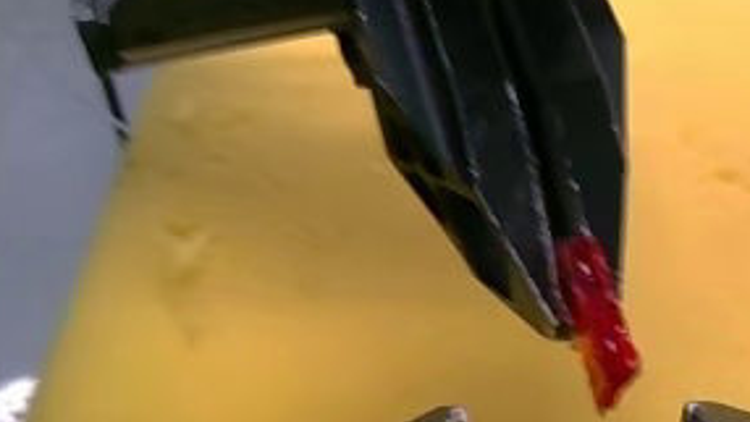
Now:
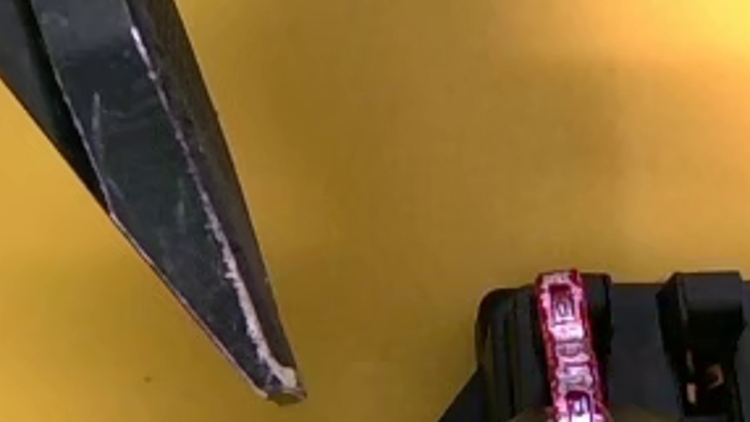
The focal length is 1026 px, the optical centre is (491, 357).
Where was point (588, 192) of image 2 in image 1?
out of view
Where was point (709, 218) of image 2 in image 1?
out of view
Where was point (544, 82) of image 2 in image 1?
out of view
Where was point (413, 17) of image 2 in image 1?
out of view
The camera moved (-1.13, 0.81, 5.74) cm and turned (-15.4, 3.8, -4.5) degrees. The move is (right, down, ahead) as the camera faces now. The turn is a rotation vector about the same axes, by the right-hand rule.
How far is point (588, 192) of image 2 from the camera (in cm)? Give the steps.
In image 1: out of view, so can't triangulate
Depth: about 15.4 cm
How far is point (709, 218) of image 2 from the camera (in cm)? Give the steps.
In image 1: out of view, so can't triangulate
Depth: about 15.3 cm
